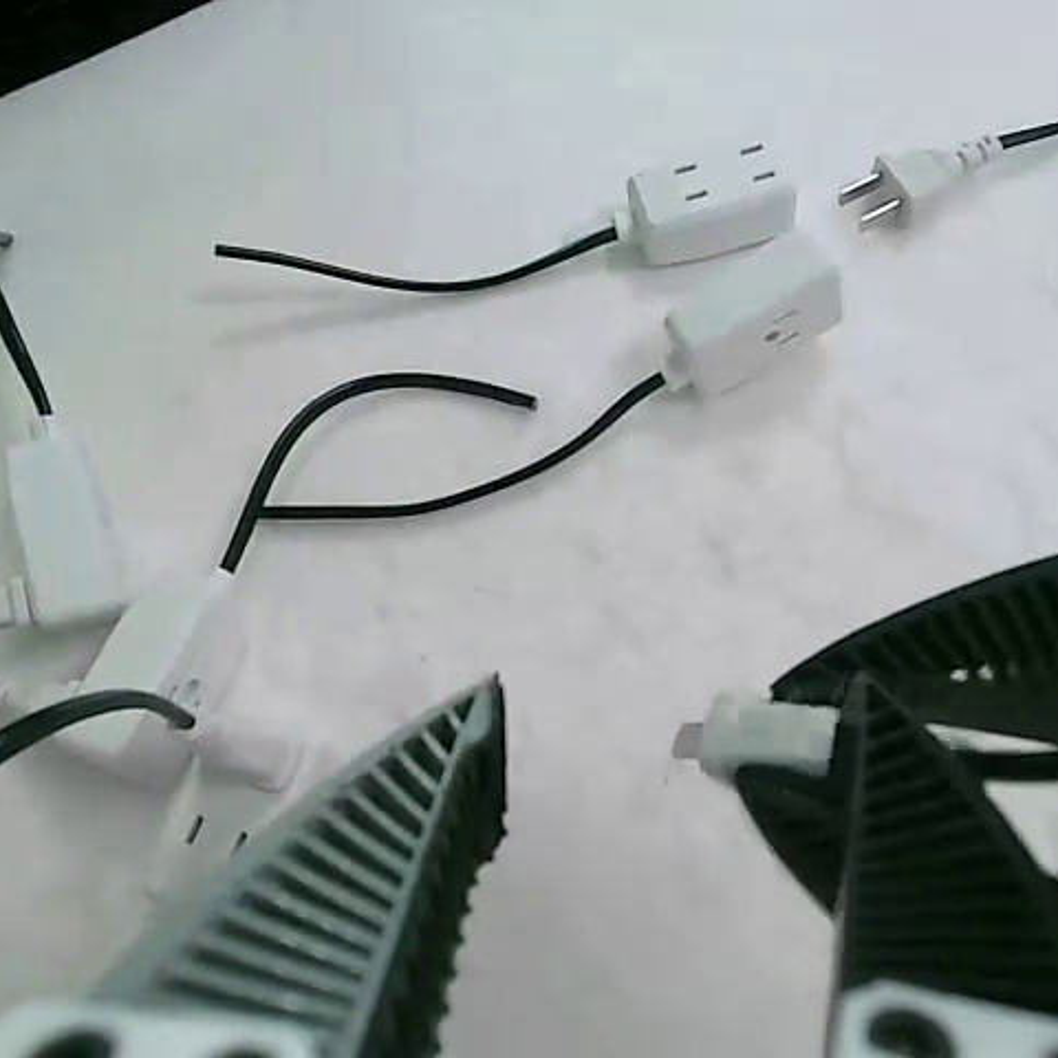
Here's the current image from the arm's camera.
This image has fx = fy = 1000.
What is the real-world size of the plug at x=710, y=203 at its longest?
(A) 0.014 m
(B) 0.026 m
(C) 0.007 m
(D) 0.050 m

D

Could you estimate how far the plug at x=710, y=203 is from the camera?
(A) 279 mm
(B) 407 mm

A

